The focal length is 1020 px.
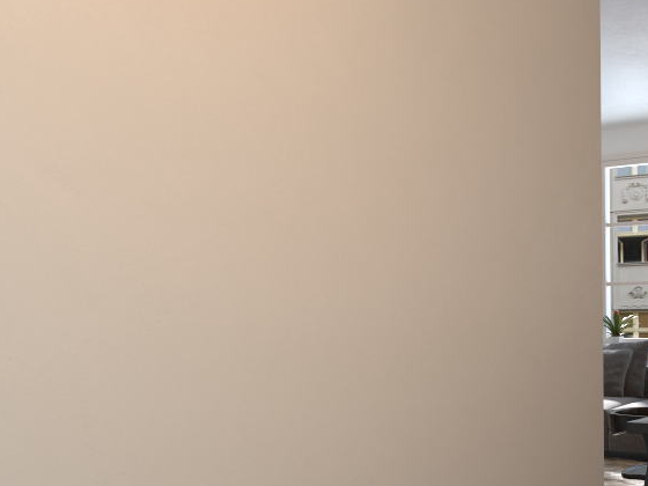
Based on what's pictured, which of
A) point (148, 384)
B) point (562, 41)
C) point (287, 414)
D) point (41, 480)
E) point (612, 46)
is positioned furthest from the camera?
point (612, 46)

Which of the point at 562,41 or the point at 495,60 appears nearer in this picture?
the point at 495,60

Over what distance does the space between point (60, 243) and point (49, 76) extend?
218mm

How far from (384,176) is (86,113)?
687 mm

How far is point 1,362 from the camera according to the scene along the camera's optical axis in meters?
1.32

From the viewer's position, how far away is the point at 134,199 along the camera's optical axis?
1498 millimetres

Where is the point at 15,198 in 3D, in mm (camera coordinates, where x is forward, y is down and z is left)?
(1348, -54, 391)

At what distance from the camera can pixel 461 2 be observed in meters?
2.21

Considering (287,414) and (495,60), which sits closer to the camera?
(287,414)

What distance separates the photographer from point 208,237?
1605 millimetres

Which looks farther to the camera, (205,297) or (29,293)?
(205,297)

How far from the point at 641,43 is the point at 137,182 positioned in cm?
543

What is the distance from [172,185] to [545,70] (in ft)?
4.15

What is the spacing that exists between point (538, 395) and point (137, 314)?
4.07 feet

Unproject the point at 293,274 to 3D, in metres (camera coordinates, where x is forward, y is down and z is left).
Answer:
(1.75, 0.05, 0.05)

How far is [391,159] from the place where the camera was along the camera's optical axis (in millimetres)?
1991

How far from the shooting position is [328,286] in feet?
5.98

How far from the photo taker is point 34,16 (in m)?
1.39

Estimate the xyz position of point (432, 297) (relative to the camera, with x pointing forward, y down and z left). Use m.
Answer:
(2.08, 0.11, -0.22)

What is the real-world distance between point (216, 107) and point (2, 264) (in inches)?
18.0

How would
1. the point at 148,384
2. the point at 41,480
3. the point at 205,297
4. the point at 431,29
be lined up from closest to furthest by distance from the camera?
the point at 41,480 → the point at 148,384 → the point at 205,297 → the point at 431,29

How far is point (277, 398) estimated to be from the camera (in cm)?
170

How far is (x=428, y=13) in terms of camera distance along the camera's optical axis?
6.94ft
